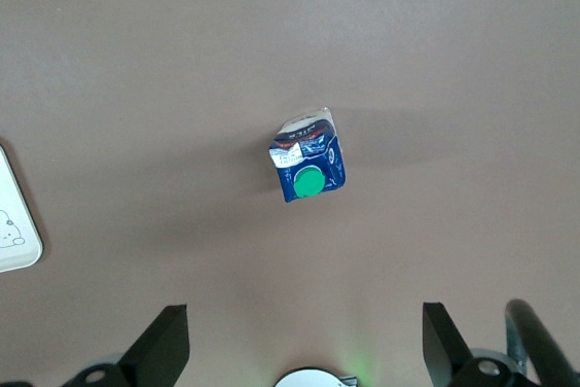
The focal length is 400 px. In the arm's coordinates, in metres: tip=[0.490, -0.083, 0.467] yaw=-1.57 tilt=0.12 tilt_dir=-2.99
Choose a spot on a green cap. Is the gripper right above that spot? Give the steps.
Green cap: pixel (310, 179)
Where the gripper would land: (314, 162)
Error right in the image ≈ -0.005 m
Error up in the image ≈ -0.017 m
Image right, in the arm's axes = (cos(yaw), sin(yaw)) = (cos(-1.57), sin(-1.57)) = (0.001, -1.000)
Image up, in the arm's axes = (-sin(yaw), cos(yaw)) = (1.000, 0.001)
Move = error right * image right + error up * image up = -0.005 * (0.001, -1.000) + (-0.017) * (1.000, 0.001) = (-0.017, 0.005) m
Goal = tip + move = (0.490, -0.083) + (-0.017, 0.005) = (0.473, -0.078) m
Distance to move = sqrt((-0.017)^2 + 0.005^2) = 0.018 m
Lined up (within 0.02 m)? 0.018 < 0.02, so yes
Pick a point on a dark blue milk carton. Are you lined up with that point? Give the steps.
Dark blue milk carton: pixel (304, 150)
Where the gripper would land: (314, 162)
Error right in the image ≈ -0.010 m
Error up in the image ≈ 0.014 m
Image right, in the arm's axes = (cos(yaw), sin(yaw)) = (cos(-1.57), sin(-1.57)) = (0.001, -1.000)
Image up, in the arm's axes = (-sin(yaw), cos(yaw)) = (1.000, 0.001)
Move = error right * image right + error up * image up = -0.010 * (0.001, -1.000) + 0.014 * (1.000, 0.001) = (0.014, 0.010) m
Goal = tip + move = (0.490, -0.083) + (0.014, 0.010) = (0.504, -0.073) m
Distance to move = sqrt(0.014^2 + 0.010^2) = 0.017 m
Lined up (within 0.02 m)? 0.017 < 0.02, so yes
